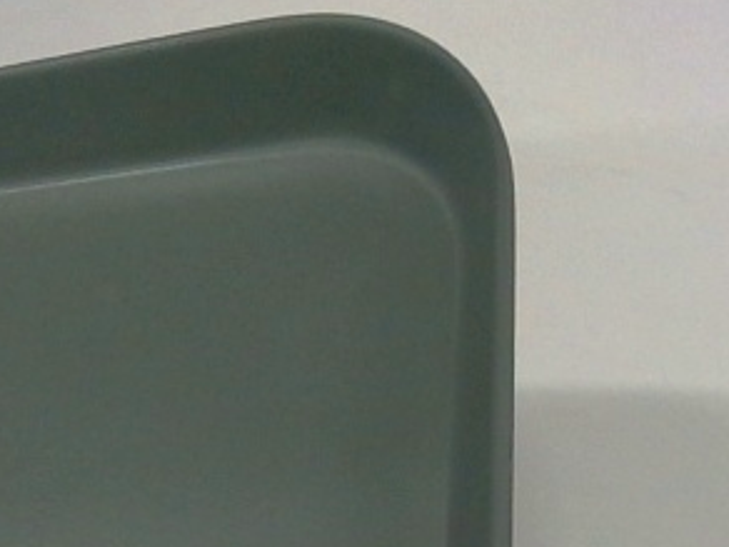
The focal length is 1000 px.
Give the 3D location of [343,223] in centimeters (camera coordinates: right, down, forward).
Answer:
(-0.3, -0.7, 14.3)

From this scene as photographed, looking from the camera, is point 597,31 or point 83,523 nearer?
point 83,523

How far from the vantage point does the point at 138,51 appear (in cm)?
15.1

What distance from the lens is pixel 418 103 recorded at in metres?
0.14

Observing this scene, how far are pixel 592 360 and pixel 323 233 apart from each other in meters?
0.11

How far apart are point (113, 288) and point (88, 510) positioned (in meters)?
0.04

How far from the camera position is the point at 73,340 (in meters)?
0.14

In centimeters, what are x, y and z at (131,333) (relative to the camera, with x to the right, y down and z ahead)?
(-3.3, 0.9, 14.1)

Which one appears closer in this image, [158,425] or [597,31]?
[158,425]

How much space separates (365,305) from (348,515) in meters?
0.03

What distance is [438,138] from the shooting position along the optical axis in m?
0.14

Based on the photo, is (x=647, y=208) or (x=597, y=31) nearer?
(x=647, y=208)

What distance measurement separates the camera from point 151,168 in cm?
15.9

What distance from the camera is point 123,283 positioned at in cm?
14.7

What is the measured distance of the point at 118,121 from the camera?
0.15m

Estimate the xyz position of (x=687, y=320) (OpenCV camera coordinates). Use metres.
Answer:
(0.079, 0.012, 0.243)

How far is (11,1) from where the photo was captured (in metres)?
0.46

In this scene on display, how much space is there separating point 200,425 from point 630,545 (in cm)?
10.7

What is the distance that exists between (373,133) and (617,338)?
0.12 metres

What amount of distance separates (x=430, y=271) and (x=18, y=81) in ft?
0.23

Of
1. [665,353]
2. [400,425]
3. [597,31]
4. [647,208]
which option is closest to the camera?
[400,425]

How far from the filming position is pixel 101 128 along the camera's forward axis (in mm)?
155

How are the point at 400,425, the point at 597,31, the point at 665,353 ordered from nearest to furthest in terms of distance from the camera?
the point at 400,425 < the point at 665,353 < the point at 597,31
